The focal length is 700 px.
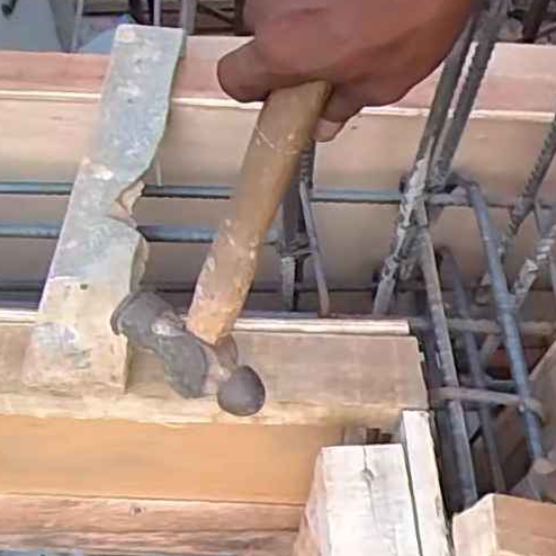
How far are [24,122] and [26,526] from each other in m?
0.444

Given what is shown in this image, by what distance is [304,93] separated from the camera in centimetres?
32.7

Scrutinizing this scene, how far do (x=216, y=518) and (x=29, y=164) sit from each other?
17.08 inches

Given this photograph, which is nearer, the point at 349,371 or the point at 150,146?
the point at 349,371

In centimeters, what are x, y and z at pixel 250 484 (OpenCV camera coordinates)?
(-3.0, 22.3, 75.9)

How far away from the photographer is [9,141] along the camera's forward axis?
0.637 meters

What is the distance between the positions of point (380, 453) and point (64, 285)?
246mm

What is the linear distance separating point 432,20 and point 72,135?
1.468 feet

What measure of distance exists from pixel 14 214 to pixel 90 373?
0.209m

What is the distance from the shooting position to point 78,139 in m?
0.639

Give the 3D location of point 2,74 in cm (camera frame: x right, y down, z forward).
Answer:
(-24.6, -18.1, 61.4)

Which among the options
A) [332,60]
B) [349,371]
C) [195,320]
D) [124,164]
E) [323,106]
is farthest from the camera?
[124,164]

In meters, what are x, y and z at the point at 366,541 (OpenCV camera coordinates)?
(0.053, 0.157, 0.419)

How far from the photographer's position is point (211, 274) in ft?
1.264

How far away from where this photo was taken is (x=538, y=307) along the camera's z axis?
2.440ft

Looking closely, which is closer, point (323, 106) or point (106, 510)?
point (323, 106)

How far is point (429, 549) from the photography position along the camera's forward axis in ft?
1.379

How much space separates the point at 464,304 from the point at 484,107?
21.8 centimetres

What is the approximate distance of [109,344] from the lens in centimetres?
47.0

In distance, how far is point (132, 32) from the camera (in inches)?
24.43

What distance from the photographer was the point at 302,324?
509 millimetres

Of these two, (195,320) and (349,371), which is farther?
(349,371)

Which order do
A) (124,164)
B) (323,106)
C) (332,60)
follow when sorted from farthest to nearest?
(124,164)
(323,106)
(332,60)
